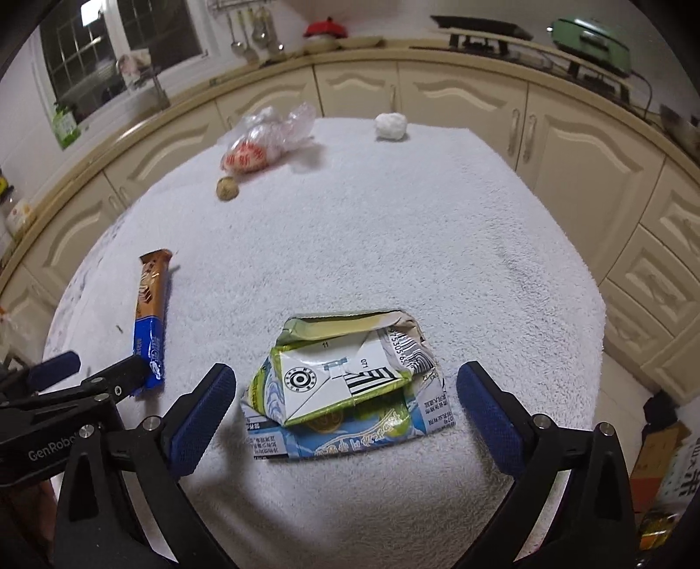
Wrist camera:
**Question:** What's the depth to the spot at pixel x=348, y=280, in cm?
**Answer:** 14.9 centimeters

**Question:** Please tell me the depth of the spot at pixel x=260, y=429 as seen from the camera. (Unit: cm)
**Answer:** 9.2 centimeters

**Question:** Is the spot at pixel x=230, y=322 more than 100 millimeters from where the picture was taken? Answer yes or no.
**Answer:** yes

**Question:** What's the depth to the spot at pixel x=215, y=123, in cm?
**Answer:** 69.9 centimeters

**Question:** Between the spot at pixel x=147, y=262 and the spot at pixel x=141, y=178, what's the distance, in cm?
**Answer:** 71.7 centimeters

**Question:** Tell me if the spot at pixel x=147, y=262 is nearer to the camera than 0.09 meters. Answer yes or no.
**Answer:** no

